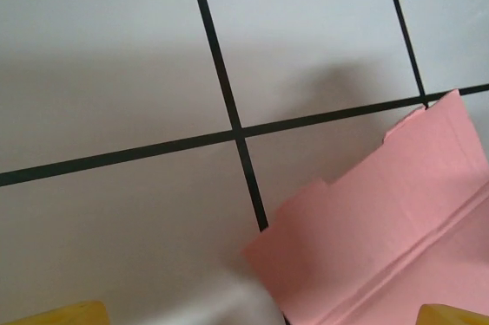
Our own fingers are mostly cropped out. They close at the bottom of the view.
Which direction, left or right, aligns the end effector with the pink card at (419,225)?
Looks like right.
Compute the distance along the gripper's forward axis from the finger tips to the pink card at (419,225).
The pink card at (419,225) is 1.6 inches ahead.
